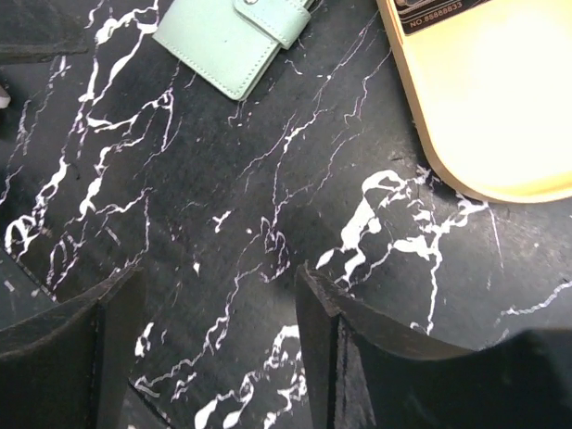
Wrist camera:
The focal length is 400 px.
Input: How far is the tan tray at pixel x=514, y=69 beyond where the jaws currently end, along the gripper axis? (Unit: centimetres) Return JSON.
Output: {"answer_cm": 10.0}
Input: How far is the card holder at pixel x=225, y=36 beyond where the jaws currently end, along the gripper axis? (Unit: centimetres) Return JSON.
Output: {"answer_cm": 15.3}
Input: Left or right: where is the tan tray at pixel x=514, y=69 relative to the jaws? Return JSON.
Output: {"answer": "right"}
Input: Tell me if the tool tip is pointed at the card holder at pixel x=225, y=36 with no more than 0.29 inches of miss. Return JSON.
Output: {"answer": false}
